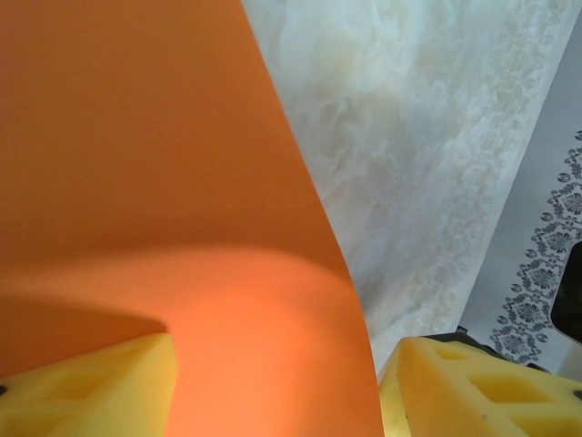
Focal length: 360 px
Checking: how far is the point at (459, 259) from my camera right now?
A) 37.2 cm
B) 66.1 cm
A
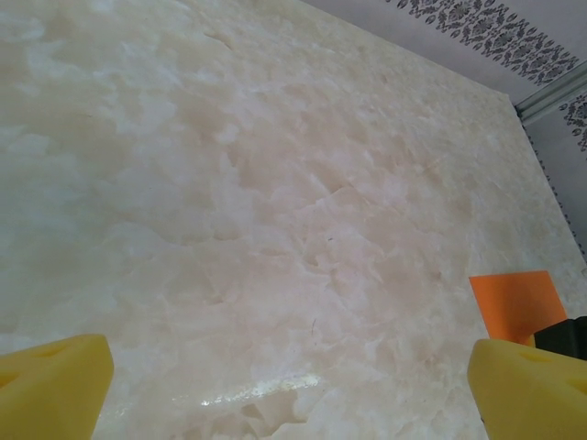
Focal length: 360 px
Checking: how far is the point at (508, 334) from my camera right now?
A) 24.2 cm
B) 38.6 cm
B
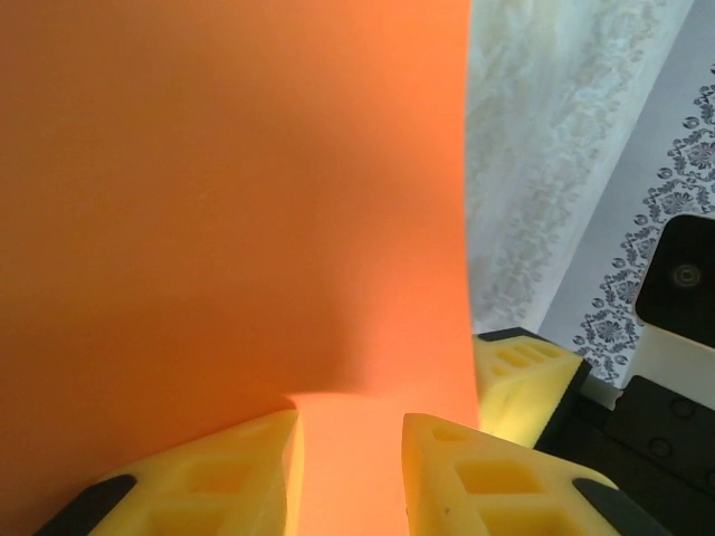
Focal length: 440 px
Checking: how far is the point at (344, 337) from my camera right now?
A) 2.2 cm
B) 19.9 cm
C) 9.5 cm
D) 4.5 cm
C
